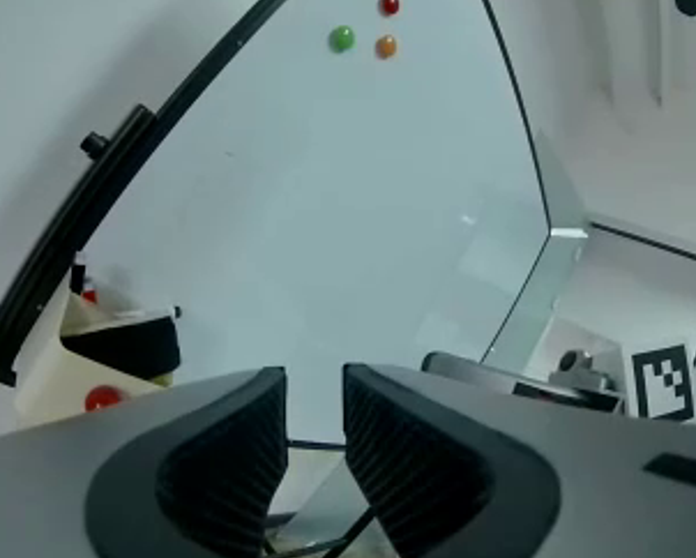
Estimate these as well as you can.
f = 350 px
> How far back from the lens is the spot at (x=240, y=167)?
352 mm.
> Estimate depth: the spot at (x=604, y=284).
2067 mm.
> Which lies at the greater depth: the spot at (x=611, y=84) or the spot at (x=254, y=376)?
The spot at (x=611, y=84).
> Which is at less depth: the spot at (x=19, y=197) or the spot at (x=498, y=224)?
The spot at (x=19, y=197).
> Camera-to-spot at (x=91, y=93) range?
229 mm.
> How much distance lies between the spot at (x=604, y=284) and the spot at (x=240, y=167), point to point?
2484 mm.
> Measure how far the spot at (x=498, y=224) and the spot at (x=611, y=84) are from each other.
2223 mm.
